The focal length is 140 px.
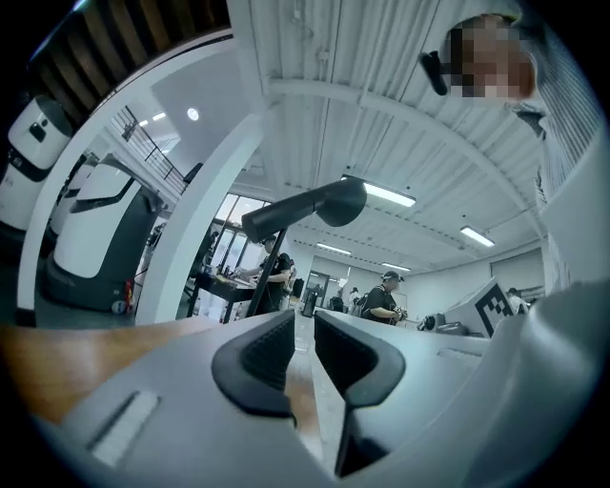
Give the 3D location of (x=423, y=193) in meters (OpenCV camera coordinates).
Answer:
(2.098, -0.847, 2.013)

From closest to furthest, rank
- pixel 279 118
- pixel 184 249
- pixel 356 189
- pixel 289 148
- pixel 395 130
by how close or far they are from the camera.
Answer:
pixel 356 189, pixel 184 249, pixel 395 130, pixel 279 118, pixel 289 148

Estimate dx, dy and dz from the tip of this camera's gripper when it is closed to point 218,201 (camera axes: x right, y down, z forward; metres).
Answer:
(-0.745, -0.406, 1.002)

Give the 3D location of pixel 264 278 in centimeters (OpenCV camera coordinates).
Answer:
(-5.9, 5.5, 20.9)

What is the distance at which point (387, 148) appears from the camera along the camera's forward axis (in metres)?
1.56

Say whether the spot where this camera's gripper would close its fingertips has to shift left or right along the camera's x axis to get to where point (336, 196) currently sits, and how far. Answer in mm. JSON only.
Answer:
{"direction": "right", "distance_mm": 64}

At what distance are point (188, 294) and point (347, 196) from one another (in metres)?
2.56

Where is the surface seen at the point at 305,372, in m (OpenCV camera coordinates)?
(0.007, 0.526, 0.461)

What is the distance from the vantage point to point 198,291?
128.1 centimetres

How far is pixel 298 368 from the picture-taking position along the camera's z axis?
1.584 feet

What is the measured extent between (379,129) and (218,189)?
6.251ft

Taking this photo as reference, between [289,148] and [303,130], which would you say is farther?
[289,148]

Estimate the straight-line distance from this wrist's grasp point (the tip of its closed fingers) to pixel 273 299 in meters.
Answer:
1.67

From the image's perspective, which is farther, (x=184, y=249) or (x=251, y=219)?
(x=184, y=249)

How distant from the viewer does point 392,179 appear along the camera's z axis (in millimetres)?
2019

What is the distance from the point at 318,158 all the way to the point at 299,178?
65.6cm

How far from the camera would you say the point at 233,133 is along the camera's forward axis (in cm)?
116.0

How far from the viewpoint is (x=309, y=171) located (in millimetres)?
2399

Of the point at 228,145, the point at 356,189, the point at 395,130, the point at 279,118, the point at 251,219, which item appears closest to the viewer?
the point at 251,219

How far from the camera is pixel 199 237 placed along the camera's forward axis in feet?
3.29

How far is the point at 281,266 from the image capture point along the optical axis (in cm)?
174.9

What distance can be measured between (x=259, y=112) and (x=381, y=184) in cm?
212.2

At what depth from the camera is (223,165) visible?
3.350ft

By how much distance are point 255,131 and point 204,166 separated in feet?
2.17

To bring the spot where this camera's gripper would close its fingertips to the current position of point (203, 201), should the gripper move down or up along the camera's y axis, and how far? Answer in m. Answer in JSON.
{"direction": "up", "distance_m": 0.363}

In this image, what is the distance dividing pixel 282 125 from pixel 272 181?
118.9 cm

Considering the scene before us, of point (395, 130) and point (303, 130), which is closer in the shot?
point (395, 130)
